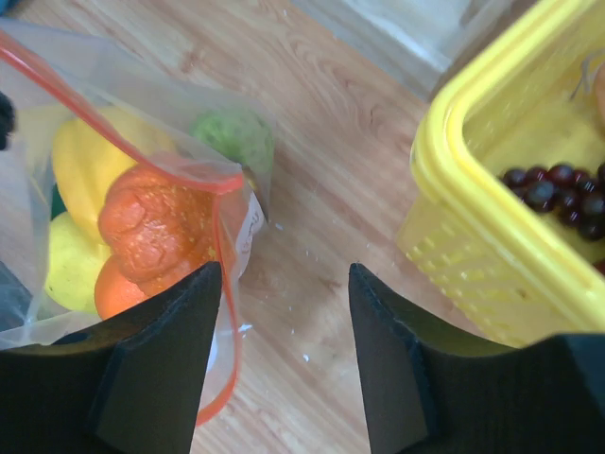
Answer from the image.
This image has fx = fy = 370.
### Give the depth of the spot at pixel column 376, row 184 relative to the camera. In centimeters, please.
36.7 centimeters

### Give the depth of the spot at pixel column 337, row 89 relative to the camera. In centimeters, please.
38.9 centimeters

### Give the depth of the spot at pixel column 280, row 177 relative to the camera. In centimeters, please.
37.2 centimeters

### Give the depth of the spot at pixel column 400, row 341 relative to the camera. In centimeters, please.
7.6 centimeters

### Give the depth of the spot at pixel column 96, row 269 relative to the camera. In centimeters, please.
24.6 centimeters

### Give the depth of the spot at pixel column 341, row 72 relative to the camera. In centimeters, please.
39.2 centimeters

